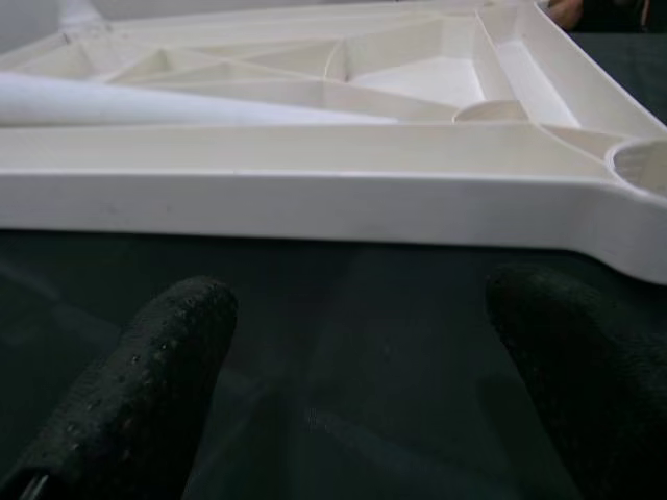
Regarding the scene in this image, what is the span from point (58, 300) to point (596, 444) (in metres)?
0.177

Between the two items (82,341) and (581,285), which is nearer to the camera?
(581,285)

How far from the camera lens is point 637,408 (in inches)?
2.30

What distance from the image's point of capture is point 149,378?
0.061 metres

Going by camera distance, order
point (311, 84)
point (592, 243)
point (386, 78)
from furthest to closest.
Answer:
point (386, 78)
point (311, 84)
point (592, 243)

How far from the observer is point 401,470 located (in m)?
0.105

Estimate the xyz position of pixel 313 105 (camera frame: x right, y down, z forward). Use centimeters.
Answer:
(-1.3, -7.5, 22.1)

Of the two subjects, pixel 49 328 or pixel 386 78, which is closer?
pixel 49 328

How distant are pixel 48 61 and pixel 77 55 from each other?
0.094ft

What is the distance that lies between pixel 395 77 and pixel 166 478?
0.968 feet

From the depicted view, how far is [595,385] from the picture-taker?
0.067 metres

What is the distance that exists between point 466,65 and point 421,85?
55 mm

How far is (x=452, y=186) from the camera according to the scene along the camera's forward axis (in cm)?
13.9

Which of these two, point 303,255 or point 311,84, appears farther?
point 311,84

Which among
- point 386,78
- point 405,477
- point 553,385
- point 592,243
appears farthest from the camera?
point 386,78

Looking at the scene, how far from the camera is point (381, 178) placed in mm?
142

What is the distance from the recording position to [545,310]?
3.13 inches

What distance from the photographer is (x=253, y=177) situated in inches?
5.85

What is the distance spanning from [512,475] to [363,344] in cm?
5.4

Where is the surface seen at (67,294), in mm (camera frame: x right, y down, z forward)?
(-105, 17, 165)

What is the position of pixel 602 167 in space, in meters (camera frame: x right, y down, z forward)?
(0.080, -0.025, 0.127)

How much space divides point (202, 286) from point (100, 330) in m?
0.086

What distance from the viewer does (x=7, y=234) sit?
7.72 inches
